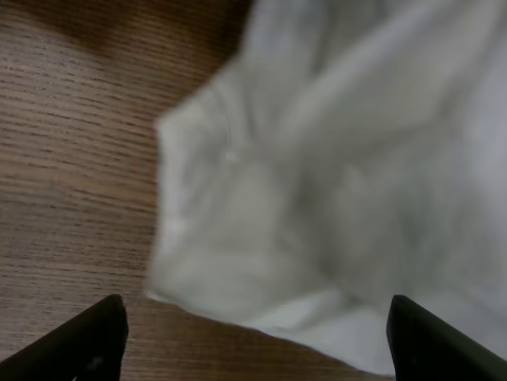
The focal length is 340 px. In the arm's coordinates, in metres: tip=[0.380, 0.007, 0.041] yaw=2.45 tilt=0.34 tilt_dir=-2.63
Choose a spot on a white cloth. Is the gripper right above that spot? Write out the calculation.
White cloth: at (380, 149)
Spot straight below the gripper: (242, 252)
Error right in the picture ~ 0.061 m
Error up in the picture ~ 0.044 m
Picture right, in the arm's axes = (cos(yaw), sin(yaw)) = (cos(2.45), sin(2.45)) = (-0.770, 0.638)
Picture up, in the arm's axes = (-sin(yaw), cos(yaw)) = (-0.638, -0.770)
Move = error right * picture right + error up * picture up = 0.061 * (-0.770, 0.638) + 0.044 * (-0.638, -0.770) = (-0.075, 0.005) m
New position = tip + move = (0.380, 0.007) + (-0.075, 0.005) = (0.305, 0.012) m
Distance to move = sqrt((-0.075)**2 + 0.005**2) = 0.075 m
Lined up (within 0.02 m)? 0.075 >= 0.02, so no
